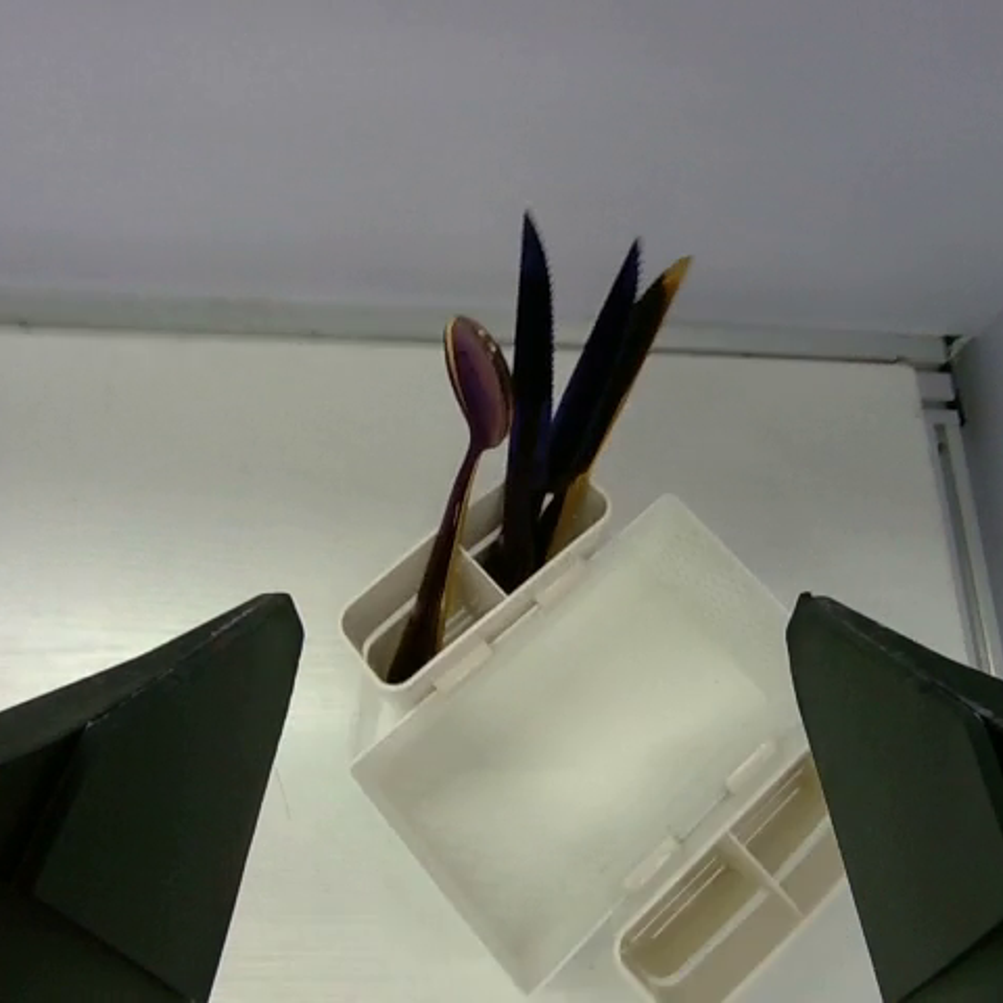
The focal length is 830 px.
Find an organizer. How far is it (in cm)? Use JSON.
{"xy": [594, 772], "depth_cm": 44.7}
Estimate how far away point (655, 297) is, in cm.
30.4
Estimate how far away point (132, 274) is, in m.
0.522
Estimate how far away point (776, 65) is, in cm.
38.0
